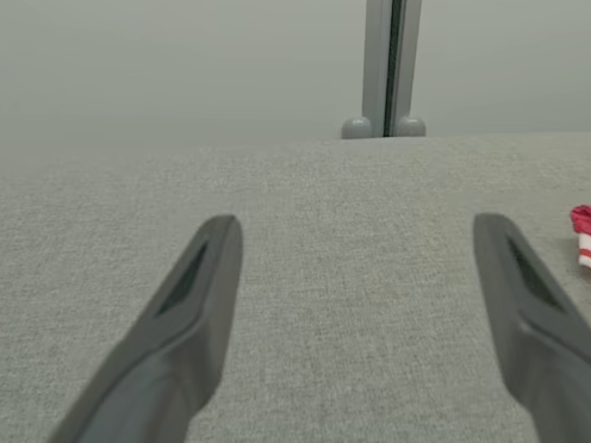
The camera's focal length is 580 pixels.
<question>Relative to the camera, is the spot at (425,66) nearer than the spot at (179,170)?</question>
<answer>Nope</answer>
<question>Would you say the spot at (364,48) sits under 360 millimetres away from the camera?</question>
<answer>Nope</answer>
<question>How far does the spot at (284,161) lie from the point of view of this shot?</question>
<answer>~379 millimetres</answer>
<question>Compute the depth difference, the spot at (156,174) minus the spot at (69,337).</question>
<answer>~123 millimetres</answer>
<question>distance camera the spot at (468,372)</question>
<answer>~213 millimetres</answer>
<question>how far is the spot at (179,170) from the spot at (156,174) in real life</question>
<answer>~14 millimetres</answer>
